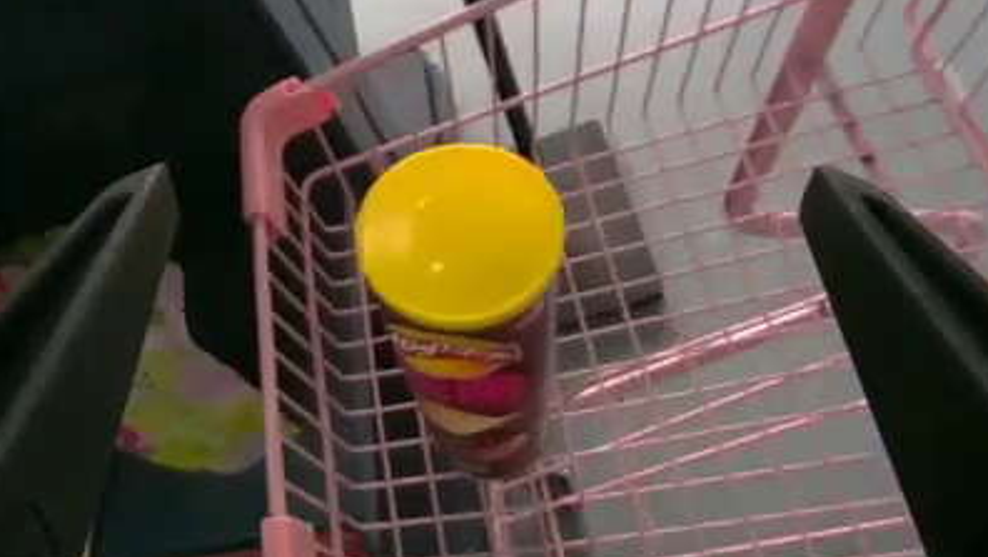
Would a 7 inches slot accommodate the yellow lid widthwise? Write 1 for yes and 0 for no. 1
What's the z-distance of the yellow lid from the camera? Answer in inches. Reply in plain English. The yellow lid has a depth from the camera of 11.6 inches.
